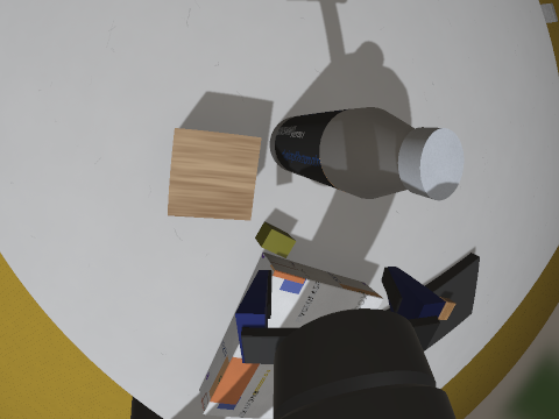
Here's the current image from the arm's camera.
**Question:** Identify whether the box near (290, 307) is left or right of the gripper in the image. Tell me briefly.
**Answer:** I'm going with left.

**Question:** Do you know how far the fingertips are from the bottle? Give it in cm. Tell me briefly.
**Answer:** approx 8.2 centimetres

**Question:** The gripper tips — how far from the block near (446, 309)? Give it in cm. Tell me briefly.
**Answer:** Looks like 29.0 centimetres.

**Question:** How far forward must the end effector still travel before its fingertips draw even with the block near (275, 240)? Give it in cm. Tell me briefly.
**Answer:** Still 7.2 centimetres.

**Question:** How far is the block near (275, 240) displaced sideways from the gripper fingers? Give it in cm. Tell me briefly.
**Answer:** Around 3.3 centimetres to the left.

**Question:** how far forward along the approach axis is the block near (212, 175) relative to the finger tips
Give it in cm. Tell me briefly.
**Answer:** Something like 3.7 centimetres.

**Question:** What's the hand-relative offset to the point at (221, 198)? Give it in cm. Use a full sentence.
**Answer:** That's 6.9 centimetres to the left, 3.6 centimetres up and 3.5 centimetres forward.

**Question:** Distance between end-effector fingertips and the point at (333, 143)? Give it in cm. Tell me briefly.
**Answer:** I'd put it at 8.0 centimetres.

